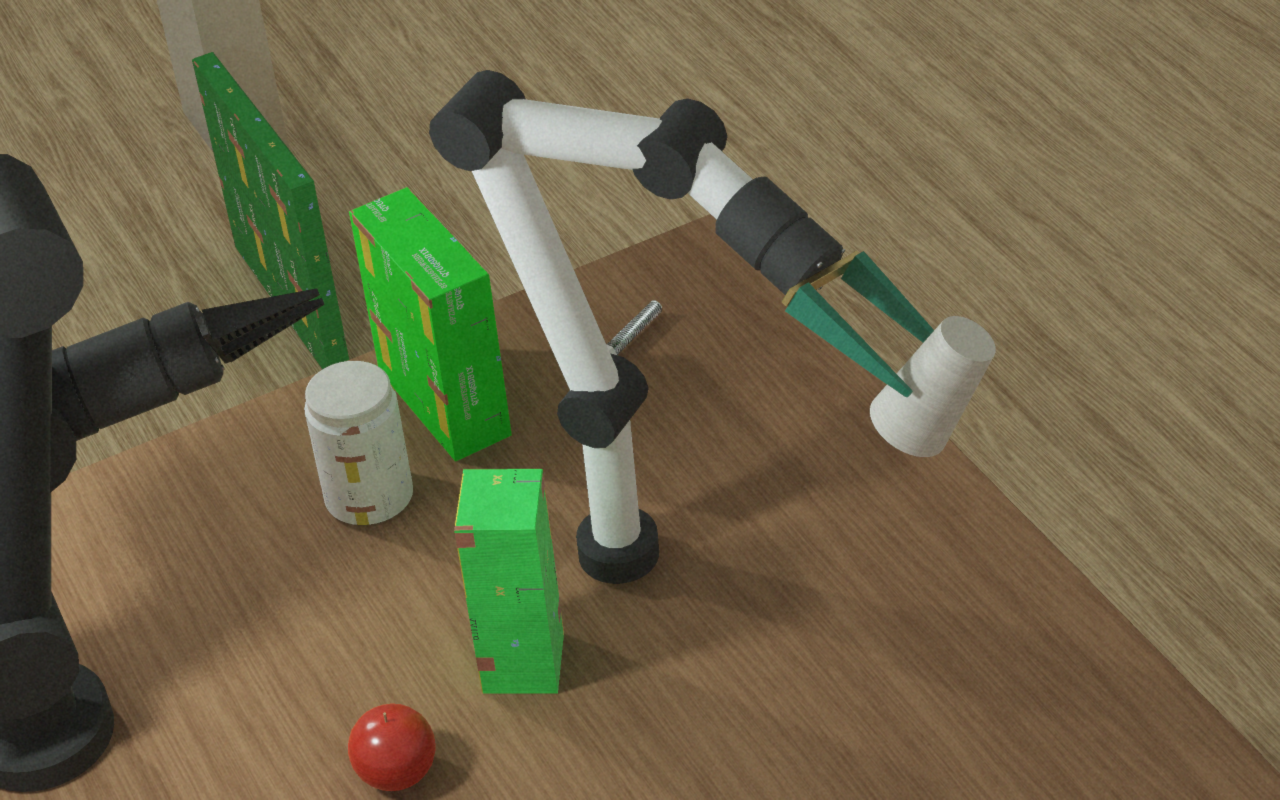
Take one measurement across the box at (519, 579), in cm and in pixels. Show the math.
True size ≈ 8.4 cm
Opposite edges: (464, 587), (556, 575)
Apparent size = √((556 - 464)² + (587 - 575)²) = 93 px
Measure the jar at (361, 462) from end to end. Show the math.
True size ≈ 16.0 cm
Opposite edges: (342, 362), (374, 523)
Apparent size = √((374 - 342)² + (523 - 362)²) = 164 px
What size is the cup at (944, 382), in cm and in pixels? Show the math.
True size ≈ 11.7 cm
Opposite edges: (891, 443), (988, 333)
Apparent size = √((988 - 891)² + (443 - 333)²) = 147 px
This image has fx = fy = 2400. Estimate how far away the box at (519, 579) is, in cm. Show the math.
Depth = focal length × true size / apparent size = 2400 × 8.4 / 93 = 216.8 cm
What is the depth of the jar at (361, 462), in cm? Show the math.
Depth = focal length × true size / apparent size = 2400 × 16.0 / 164 = 234.1 cm
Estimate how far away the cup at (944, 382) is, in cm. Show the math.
Depth = focal length × true size / apparent size = 2400 × 11.7 / 147 = 191.0 cm
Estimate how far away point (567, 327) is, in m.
2.050
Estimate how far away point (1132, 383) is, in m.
3.567
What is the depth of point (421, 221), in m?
2.307
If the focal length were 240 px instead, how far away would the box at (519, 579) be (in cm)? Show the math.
Depth = focal length × true size / apparent size = 240 × 8.4 / 93 = 21.7 cm
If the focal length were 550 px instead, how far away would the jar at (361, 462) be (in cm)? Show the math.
Depth = focal length × true size / apparent size = 550 × 16.0 / 164 = 53.7 cm
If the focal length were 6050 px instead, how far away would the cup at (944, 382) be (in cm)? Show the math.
Depth = focal length × true size / apparent size = 6050 × 11.7 / 147 = 481.5 cm
